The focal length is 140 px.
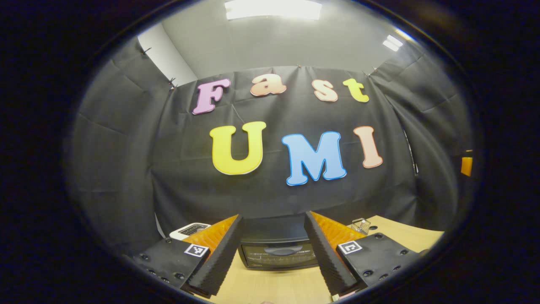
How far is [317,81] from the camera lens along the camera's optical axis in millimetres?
913

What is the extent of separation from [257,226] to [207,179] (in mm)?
437

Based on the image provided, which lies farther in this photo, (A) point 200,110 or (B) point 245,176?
(A) point 200,110

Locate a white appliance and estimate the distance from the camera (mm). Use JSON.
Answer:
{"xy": [189, 229], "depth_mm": 458}

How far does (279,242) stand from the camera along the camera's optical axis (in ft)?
1.077

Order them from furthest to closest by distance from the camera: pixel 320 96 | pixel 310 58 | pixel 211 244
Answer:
1. pixel 310 58
2. pixel 320 96
3. pixel 211 244

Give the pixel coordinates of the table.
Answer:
(270, 287)

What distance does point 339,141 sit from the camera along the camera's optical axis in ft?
2.501

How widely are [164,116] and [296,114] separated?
42.38 inches

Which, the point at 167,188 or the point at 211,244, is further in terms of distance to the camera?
the point at 167,188

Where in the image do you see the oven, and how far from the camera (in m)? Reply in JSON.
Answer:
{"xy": [276, 253], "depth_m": 0.297}

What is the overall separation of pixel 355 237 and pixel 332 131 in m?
0.821

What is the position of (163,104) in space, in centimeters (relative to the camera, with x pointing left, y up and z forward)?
(97.5, 52.3, 86.3)

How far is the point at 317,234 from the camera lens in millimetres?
89

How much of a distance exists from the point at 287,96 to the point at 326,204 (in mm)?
833

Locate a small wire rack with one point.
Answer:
[360, 225]

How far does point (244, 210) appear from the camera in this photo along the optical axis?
0.686 m

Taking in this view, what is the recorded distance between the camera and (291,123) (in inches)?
31.98

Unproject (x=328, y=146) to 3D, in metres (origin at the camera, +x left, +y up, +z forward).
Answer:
(-0.346, 0.053, 0.754)

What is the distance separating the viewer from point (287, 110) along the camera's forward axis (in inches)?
33.08

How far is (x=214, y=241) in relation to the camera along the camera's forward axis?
0.080 m
